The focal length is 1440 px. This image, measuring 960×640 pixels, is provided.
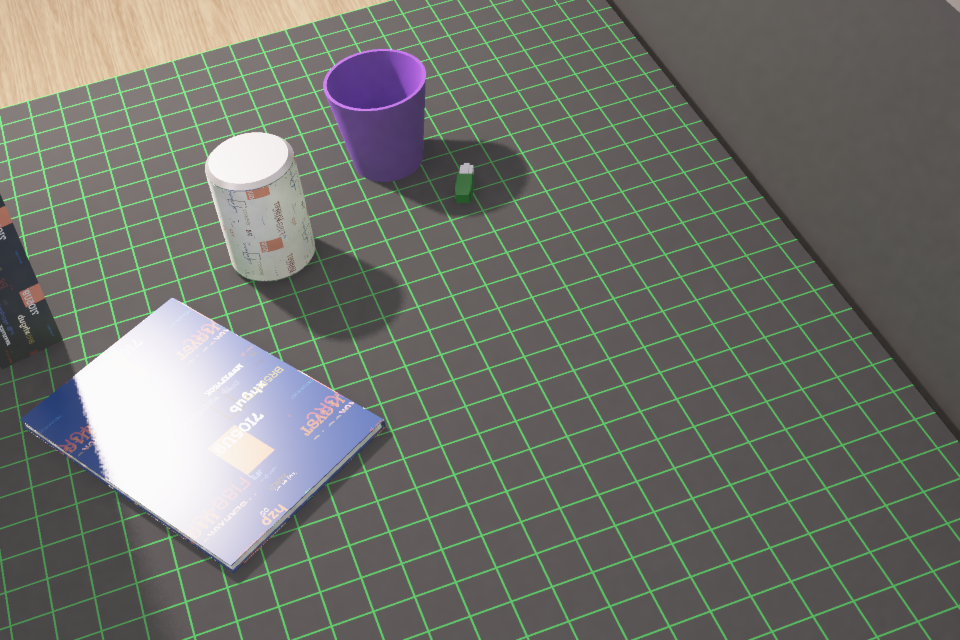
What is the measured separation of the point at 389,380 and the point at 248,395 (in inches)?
4.38

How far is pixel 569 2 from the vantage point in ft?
4.92

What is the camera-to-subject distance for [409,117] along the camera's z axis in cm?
127.1

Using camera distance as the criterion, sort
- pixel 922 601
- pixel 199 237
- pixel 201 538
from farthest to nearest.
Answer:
pixel 199 237
pixel 201 538
pixel 922 601

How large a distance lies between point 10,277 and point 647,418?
1.687 feet

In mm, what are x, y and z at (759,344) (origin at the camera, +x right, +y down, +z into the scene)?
(220, 19, 1137)

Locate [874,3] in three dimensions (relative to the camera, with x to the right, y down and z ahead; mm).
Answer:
(274, -220, 1004)

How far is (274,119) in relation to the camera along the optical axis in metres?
1.40

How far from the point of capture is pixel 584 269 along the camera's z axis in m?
1.22

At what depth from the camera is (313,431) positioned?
110.3 cm

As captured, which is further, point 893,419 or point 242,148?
point 242,148

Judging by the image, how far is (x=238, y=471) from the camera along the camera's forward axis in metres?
1.08

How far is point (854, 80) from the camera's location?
3.497 feet

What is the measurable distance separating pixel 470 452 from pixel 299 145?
42.2 centimetres

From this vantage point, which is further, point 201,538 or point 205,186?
point 205,186

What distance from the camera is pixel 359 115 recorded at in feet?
4.11

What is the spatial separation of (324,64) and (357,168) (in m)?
0.19
